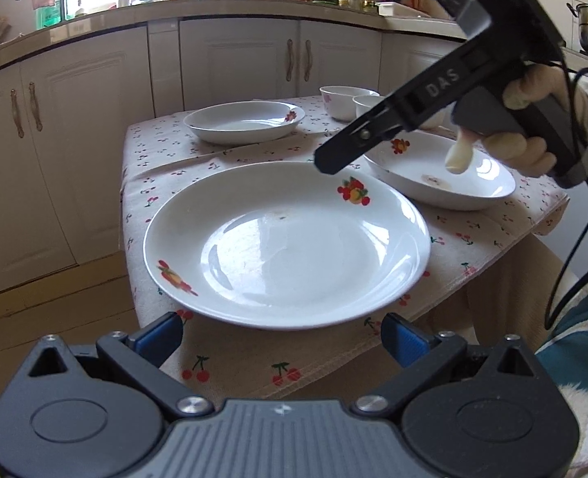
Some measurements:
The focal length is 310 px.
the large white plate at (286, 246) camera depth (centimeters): 21.0
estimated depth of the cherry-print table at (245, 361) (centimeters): 14.3
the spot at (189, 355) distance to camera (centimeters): 14.4
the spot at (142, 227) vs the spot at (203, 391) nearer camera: spot at (203, 391)
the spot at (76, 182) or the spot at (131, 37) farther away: spot at (76, 182)
